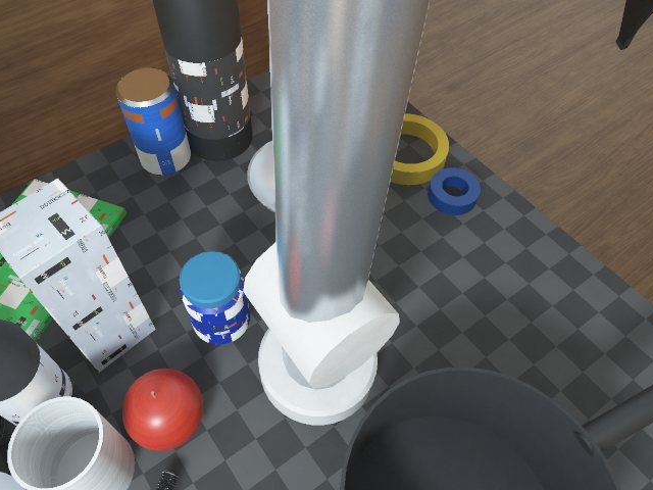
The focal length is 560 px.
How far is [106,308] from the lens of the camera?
0.499m

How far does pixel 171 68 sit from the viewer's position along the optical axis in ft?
2.034

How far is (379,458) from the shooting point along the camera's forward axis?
51.7cm

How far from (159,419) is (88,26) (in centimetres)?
56.5

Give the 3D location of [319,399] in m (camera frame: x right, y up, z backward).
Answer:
(-0.006, -0.143, -0.514)

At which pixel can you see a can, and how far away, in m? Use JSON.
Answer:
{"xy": [154, 120], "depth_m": 0.626}

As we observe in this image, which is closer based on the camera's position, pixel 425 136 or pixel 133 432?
pixel 133 432

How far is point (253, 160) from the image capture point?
0.671m

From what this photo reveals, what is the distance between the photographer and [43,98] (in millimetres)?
784

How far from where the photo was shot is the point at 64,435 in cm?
49.2

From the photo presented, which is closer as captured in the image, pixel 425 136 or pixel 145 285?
pixel 145 285

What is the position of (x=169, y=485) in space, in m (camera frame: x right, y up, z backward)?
(-0.138, -0.211, -0.481)

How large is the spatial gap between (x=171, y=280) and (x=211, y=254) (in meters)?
0.116

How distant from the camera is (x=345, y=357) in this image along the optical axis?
0.428 m

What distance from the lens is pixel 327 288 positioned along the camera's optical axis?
365 mm

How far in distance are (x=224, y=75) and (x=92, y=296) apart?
290mm

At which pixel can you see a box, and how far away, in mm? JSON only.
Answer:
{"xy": [71, 272], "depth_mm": 436}

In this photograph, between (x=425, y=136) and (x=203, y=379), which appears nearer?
(x=203, y=379)

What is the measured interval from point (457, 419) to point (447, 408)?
26mm
